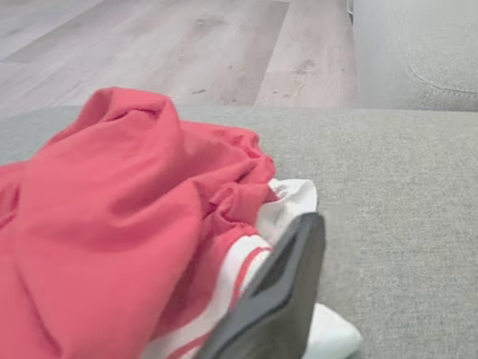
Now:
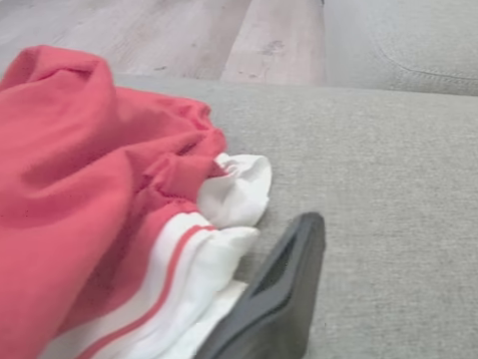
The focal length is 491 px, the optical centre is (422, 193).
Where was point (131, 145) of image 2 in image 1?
[198, 176]
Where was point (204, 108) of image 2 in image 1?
[254, 137]
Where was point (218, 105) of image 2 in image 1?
[265, 132]
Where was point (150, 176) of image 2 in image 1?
[216, 204]
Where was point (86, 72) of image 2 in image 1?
[156, 111]
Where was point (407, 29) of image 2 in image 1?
[435, 48]
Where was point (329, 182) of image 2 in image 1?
[369, 202]
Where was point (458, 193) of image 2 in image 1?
out of view
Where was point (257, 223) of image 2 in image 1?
hidden
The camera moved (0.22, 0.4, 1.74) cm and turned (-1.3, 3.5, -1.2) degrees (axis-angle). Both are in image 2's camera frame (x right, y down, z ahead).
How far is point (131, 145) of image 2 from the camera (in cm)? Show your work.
In image 1: (198, 176)
Lens distortion: small
With the camera's turn undone = (198, 176) rotated by (1.3, -3.5, 1.2) degrees = (161, 159)
Shift in x = 161 - 131 = 30 px
Pixels from centre = 161 - 422 = -261 px
Depth = (focal length * move right - pixels from centre * move ahead) / shift = (491 * 0.22 - (-261) * 1.74) / 30 = (108.02 - (-454.14)) / 30 = 562.16 / 30 = 18.7 cm
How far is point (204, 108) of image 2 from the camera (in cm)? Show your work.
In image 1: (254, 137)
Lens distortion: small
With the camera's turn undone = (254, 137) rotated by (1.3, -3.5, 1.2) degrees = (221, 120)
Shift in x = 221 - 204 = 17 px
Pixels from centre = 221 - 422 = -201 px
Depth = (focal length * move right - pixels from centre * move ahead) / shift = (491 * 0.22 - (-201) * 1.74) / 17 = (108.02 - (-349.74)) / 17 = 457.76 / 17 = 26.9 cm
